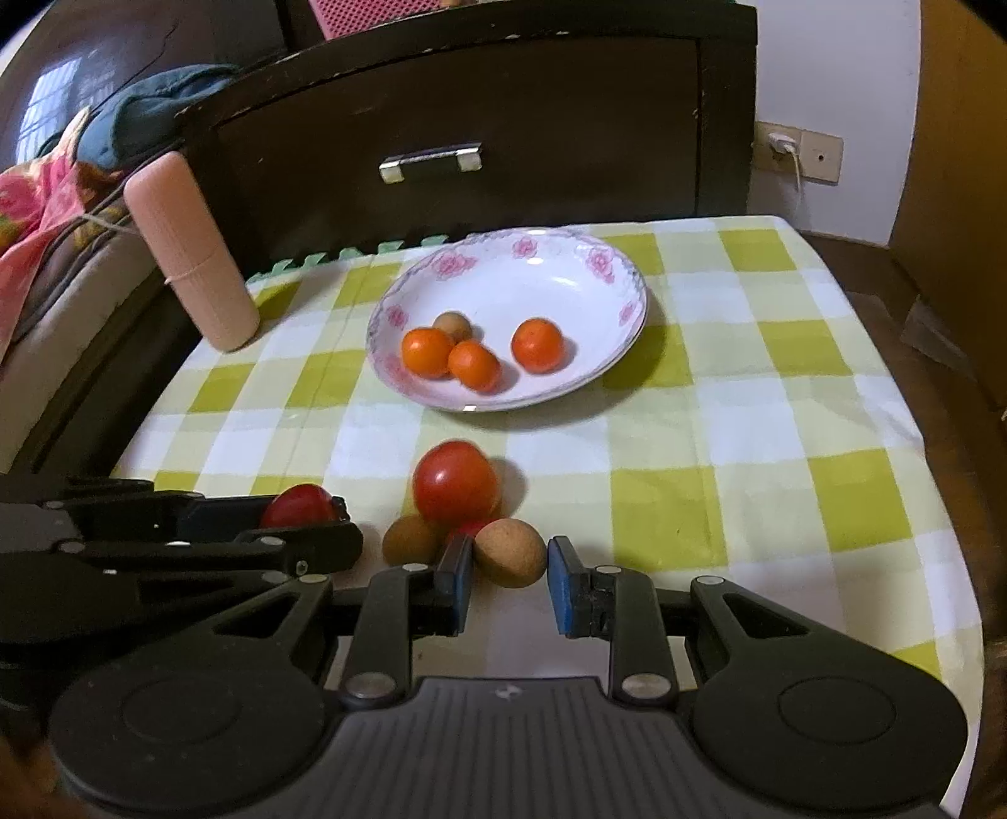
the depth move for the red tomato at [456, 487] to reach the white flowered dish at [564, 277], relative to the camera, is farther
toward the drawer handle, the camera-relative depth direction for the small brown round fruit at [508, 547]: farther
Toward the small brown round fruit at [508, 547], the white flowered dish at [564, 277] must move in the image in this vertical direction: down.
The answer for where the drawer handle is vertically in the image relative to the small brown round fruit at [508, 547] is up.
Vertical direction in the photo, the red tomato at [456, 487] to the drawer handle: up.
